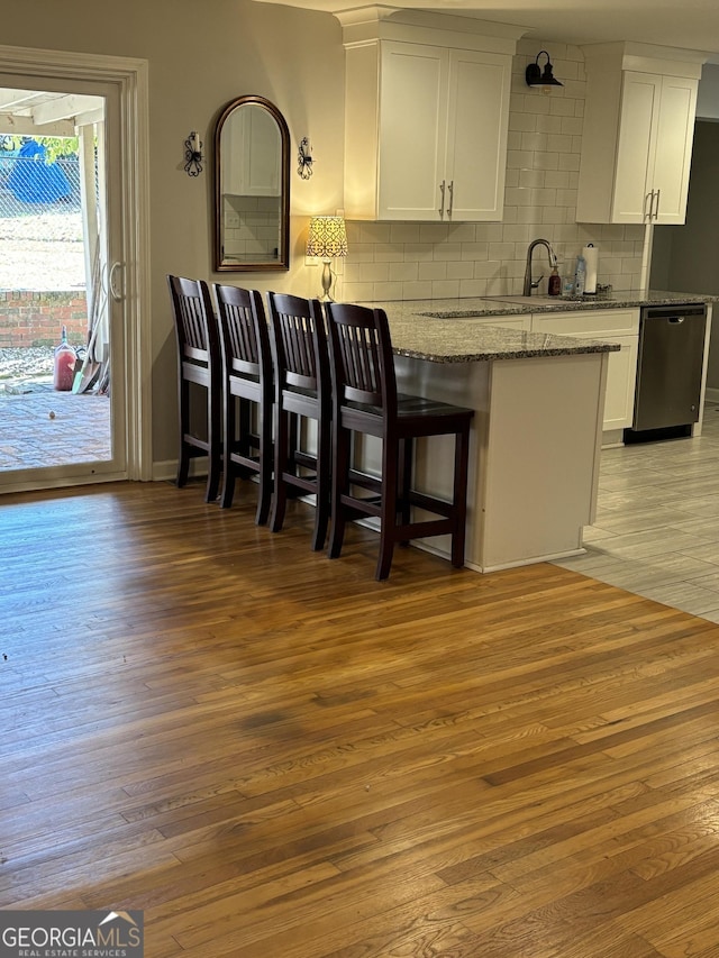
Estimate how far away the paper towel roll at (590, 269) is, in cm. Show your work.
Endpoints: (590, 243), (590, 294)
Physical size ~ 33.4 cm
Apparent size = 294 - 243 = 51 px
Focal length ~ 1080 px
Distance = focal length * physical size / apparent size = 1080 * 33.4 / 51 = 707.3 cm
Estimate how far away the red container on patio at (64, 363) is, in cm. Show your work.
Endpoints: (65, 327), (55, 391)
Physical size ~ 33.4 cm
Apparent size = sqrt((65 - 55)**2 + (391 - 327)**2) = 65 px
Distance = focal length * physical size / apparent size = 1080 * 33.4 / 65 = 555.0 cm
